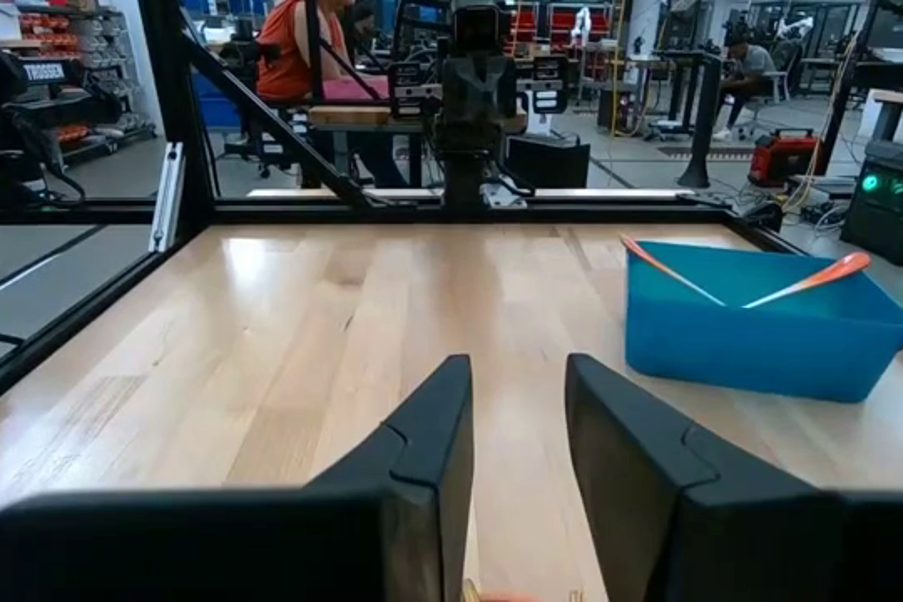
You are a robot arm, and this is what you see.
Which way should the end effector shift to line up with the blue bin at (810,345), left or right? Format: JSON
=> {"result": "right"}
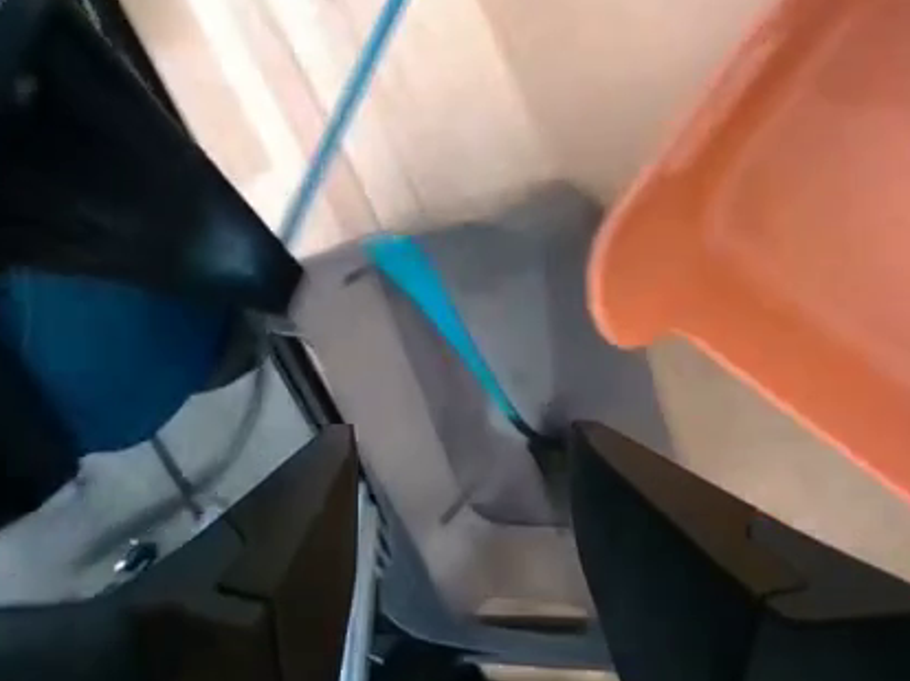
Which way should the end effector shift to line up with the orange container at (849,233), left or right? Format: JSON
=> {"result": "right"}
